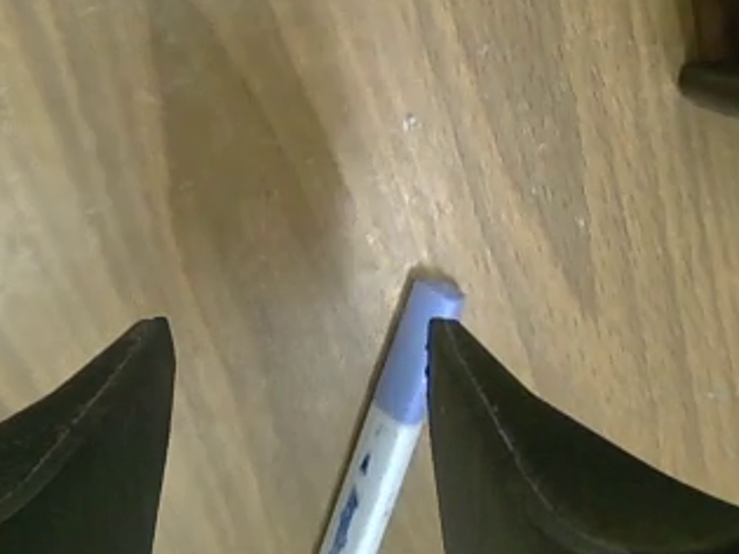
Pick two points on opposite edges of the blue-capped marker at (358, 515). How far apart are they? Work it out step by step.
Actual size ≈ 1.3 cm
Endpoints: (333, 507), (386, 525)
Size in pixels = √((386 - 333)² + (525 - 507)²) = 56 px
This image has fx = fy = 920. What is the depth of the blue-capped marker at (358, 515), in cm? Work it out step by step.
Distance = focal length × actual size / size in pixels = 920 × 1.3 / 56 = 21.4 cm
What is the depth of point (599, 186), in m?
0.206
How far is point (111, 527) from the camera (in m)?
0.107
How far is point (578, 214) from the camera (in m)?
0.207
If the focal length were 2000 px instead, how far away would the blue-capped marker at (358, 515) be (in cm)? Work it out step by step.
Distance = focal length × actual size / size in pixels = 2000 × 1.3 / 56 = 46.4 cm
